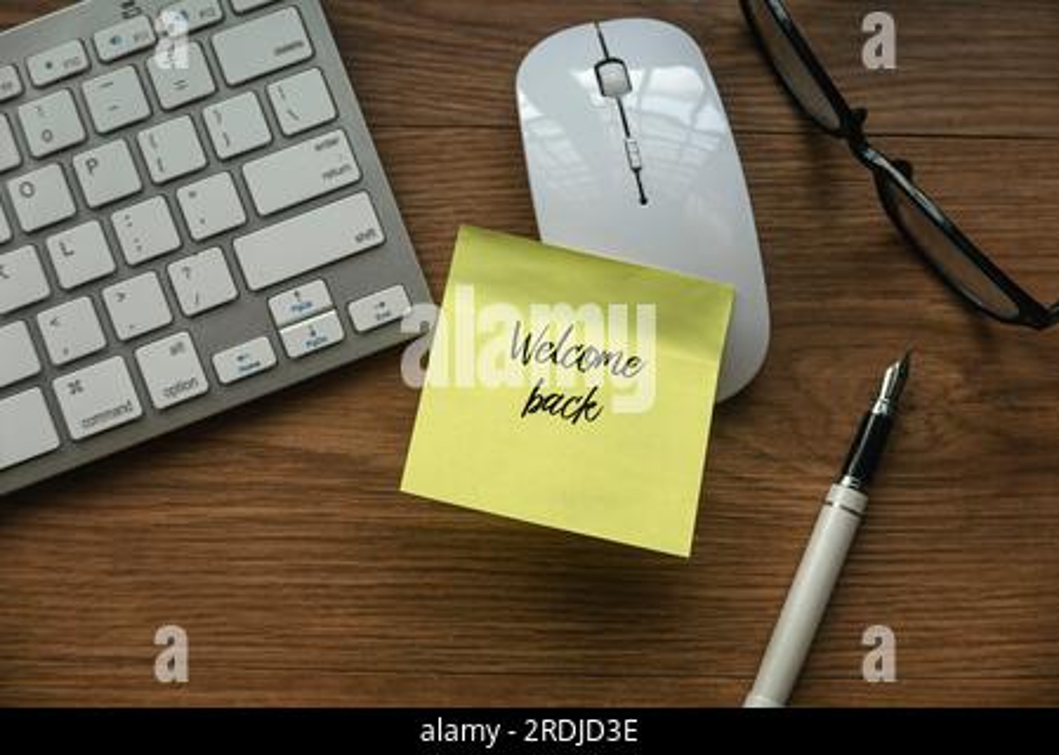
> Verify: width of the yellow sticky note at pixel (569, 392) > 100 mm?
No
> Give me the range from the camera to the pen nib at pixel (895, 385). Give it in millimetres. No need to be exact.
534 mm, roughly.
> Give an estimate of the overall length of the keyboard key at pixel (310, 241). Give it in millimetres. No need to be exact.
40 mm end to end.
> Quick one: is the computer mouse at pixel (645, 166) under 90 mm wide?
Yes
